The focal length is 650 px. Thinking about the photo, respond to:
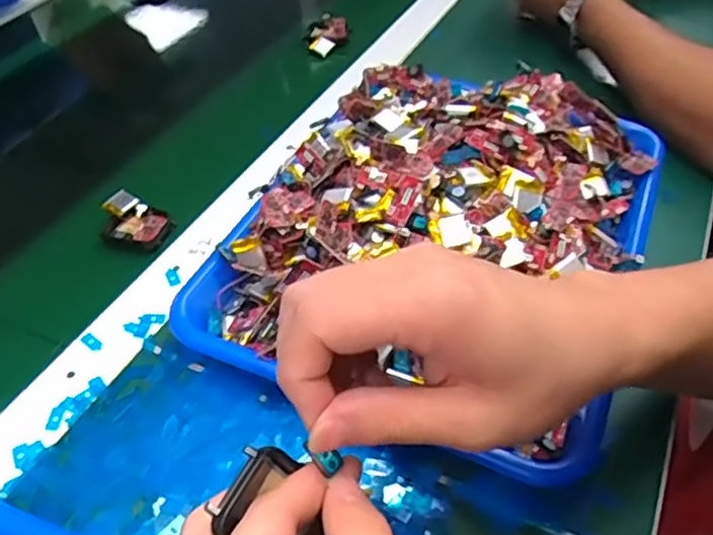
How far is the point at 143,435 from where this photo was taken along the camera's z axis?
35.3 centimetres

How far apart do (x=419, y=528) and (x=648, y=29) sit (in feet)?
1.464

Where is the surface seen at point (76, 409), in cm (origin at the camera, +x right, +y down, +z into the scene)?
(-15.7, 8.0, 36.4)

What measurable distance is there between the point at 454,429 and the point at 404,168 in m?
0.214

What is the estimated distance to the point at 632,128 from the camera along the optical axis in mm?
508

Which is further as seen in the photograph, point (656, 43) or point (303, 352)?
point (656, 43)

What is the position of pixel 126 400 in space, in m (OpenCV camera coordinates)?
(-0.131, 0.076, 0.369)

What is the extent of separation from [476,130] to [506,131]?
19 mm

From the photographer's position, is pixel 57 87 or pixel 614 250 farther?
pixel 57 87

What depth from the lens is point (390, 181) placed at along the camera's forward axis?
404 mm

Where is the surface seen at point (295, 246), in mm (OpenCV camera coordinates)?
(-38, -13, 404)

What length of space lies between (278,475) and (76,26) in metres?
1.249

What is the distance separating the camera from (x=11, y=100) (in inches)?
31.68

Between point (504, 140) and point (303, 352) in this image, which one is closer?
point (303, 352)

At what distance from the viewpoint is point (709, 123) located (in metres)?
0.471

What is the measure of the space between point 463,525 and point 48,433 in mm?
227

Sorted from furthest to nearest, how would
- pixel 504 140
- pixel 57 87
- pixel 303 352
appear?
pixel 57 87 > pixel 504 140 > pixel 303 352

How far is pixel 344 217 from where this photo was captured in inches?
15.83

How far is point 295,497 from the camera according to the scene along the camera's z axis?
0.702 feet

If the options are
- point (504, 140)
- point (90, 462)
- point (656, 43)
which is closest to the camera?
point (90, 462)

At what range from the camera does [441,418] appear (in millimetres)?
221

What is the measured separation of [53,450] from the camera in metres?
0.347

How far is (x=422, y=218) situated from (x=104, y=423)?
0.709 ft
